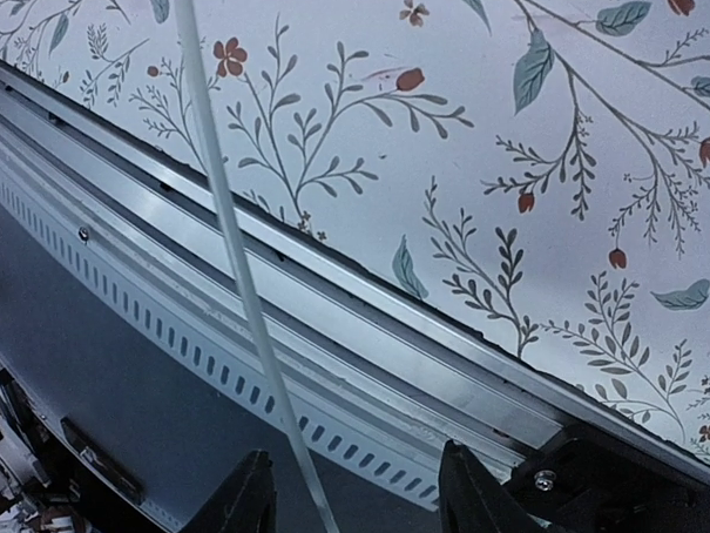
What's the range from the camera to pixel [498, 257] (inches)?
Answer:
About 5.8 in from the camera.
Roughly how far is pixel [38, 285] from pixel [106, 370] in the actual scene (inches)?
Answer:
I get 4.2 in.
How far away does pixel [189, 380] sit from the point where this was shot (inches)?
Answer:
Close to 9.8 in.
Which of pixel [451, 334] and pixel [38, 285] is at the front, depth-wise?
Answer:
Pixel [451, 334] is in front.
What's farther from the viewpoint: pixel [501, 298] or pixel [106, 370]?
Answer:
Pixel [106, 370] sits farther back.
